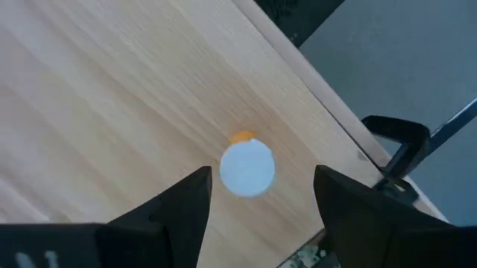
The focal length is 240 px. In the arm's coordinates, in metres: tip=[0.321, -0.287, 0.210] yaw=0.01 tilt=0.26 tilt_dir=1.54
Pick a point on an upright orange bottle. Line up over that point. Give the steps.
Upright orange bottle: pixel (247, 165)
Spot straight below the gripper: (264, 175)
Error right in the picture ≈ -0.008 m
Error up in the picture ≈ 0.004 m
Picture right, in the arm's axes = (cos(yaw), sin(yaw)) = (cos(0.01), sin(0.01)) = (1.000, 0.010)
Picture up, in the arm's axes = (-sin(yaw), cos(yaw)) = (-0.010, 1.000)
Move = error right × picture right + error up × picture up = -0.008 × (1.000, 0.010) + 0.004 × (-0.010, 1.000) = (-0.008, 0.004) m
Goal = tip + move = (0.321, -0.287) + (-0.008, 0.004) = (0.313, -0.283) m
Distance to move = √((-0.008)² + 0.004²) = 0.009 m
Lined up already (within 0.02 m)? 0.009 < 0.02, so yes
